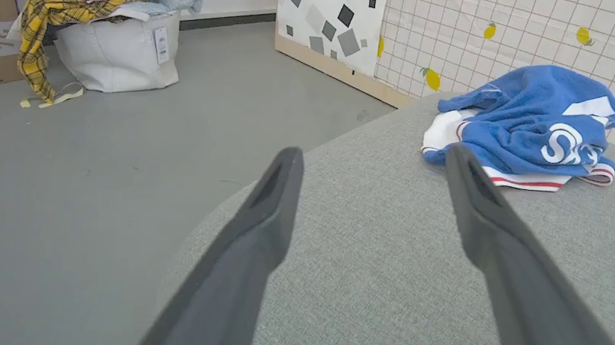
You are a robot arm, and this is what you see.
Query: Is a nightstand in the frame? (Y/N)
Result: N.
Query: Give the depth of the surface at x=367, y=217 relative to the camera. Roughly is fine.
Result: Estimated at 0.31 metres.
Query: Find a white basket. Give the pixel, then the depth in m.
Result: x=119, y=52, 1.14 metres
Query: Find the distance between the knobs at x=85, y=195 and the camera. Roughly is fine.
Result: I don't see the knobs anywhere in the frame.
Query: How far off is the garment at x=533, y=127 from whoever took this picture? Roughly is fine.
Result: It's roughly 0.33 metres from the lens.
